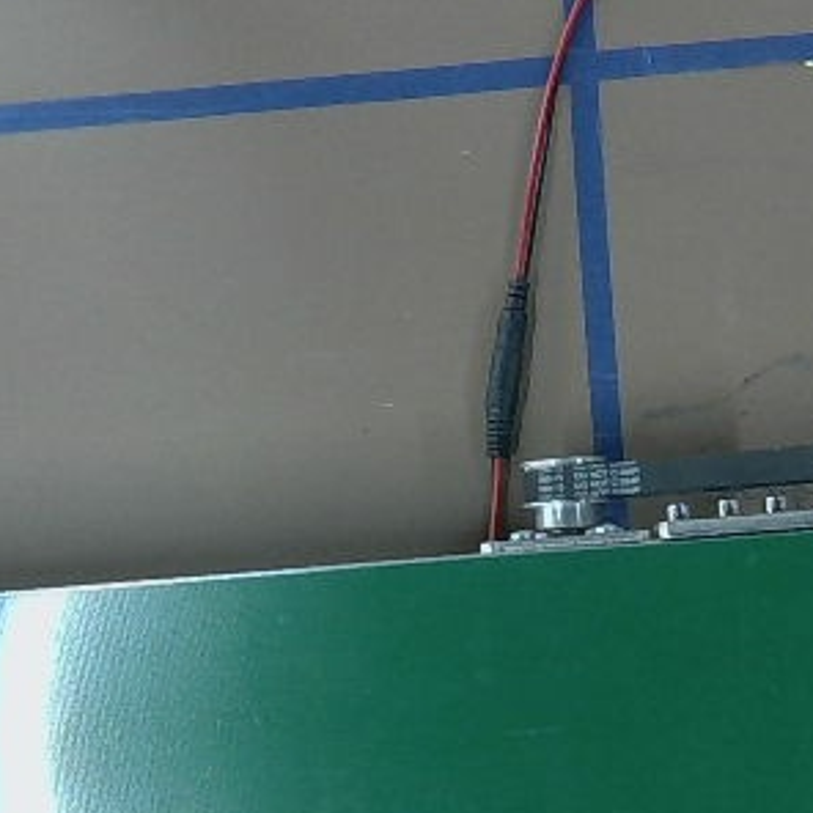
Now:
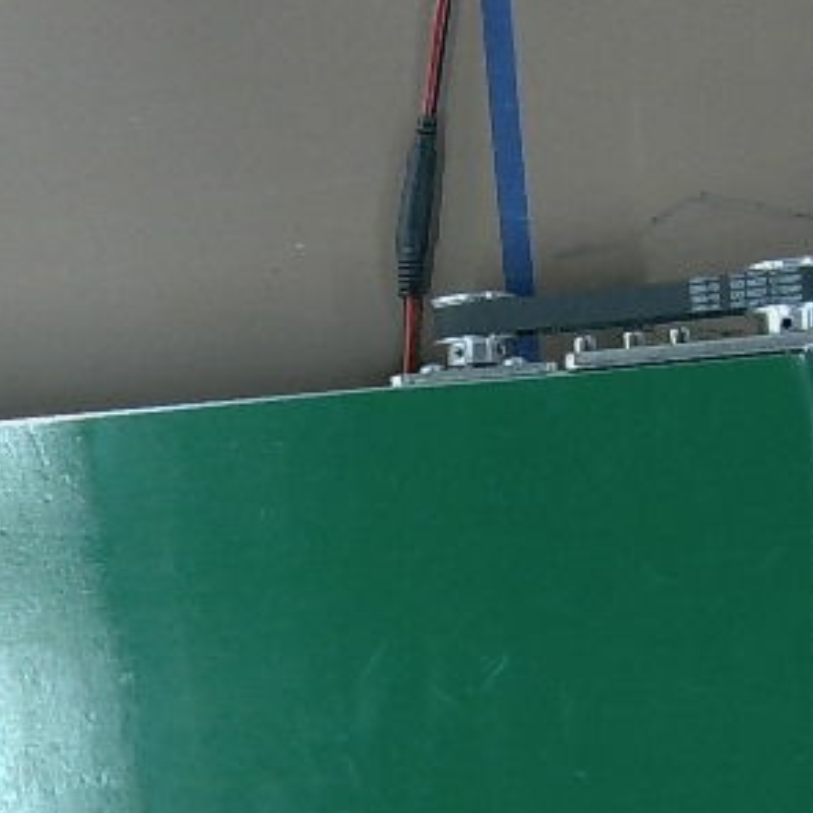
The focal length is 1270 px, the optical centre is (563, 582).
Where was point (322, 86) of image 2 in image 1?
[414, 250]
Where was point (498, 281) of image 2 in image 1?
[587, 441]
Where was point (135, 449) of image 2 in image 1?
[220, 615]
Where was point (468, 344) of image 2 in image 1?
[557, 509]
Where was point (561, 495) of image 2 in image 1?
[651, 667]
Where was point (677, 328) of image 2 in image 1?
[773, 496]
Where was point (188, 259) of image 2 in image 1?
[277, 418]
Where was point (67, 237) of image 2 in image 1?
[159, 396]
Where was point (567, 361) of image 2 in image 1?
[660, 529]
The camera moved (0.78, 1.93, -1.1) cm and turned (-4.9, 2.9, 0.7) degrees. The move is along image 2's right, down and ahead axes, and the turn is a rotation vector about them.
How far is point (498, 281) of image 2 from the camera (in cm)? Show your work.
In image 1: (587, 441)
Lens distortion: small
With the camera's turn undone = (587, 441) rotated by (4.9, -2.9, -0.7) degrees = (520, 330)
Parallax in y = 330 - 281 = 49 px
Pixels from centre = 330 - 582 = -252 px
Depth = (focal length * move down - pixels from centre * move ahead) / parallax = (1270 * 1.93 - (-252) * (-1.1)) / 49 = (2451.1 - 277.2) / 49 = 2173.9 / 49 = 44.4 cm
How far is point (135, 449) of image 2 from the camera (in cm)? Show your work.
In image 1: (220, 615)
Lens distortion: small
With the camera's turn undone = (220, 615) rotated by (4.9, -2.9, -0.7) degrees = (149, 511)
Parallax in y = 511 - 449 = 62 px
Pixels from centre = 511 - 582 = -71 px
Depth = (focal length * move down - pixels from centre * move ahead) / parallax = (1270 * 1.93 - (-71) * (-1.1)) / 62 = (2451.1 - 78.1) / 62 = 2373 / 62 = 38.3 cm
